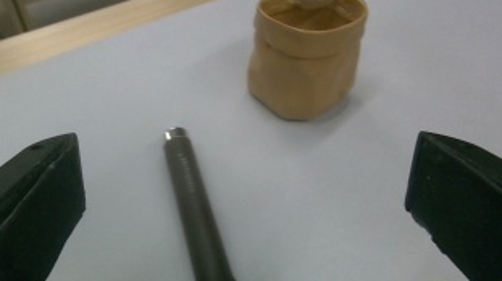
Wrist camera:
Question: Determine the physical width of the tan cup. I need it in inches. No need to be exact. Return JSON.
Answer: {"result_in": 3}

